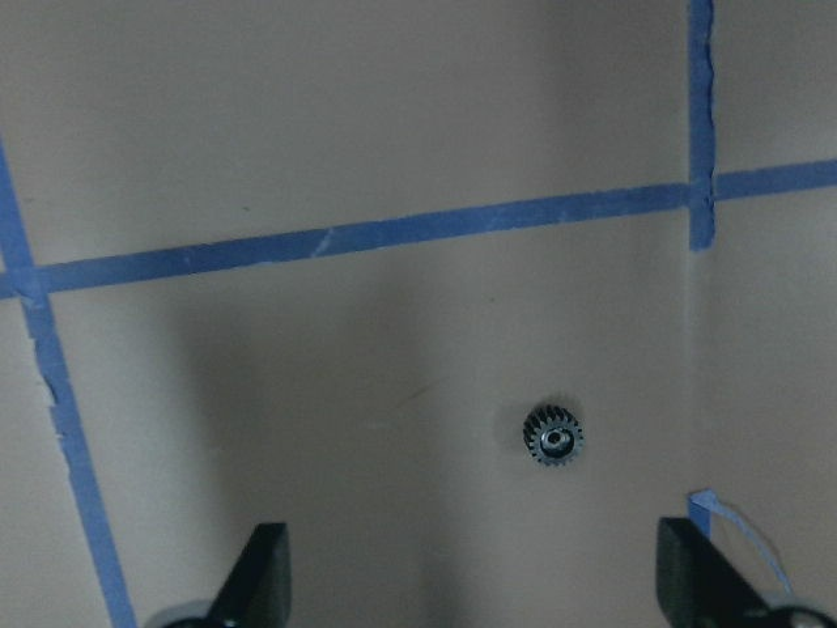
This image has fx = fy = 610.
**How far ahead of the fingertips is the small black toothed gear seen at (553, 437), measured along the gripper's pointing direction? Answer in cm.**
7.9cm

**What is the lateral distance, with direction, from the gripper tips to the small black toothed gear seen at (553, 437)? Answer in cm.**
right: 3.9cm

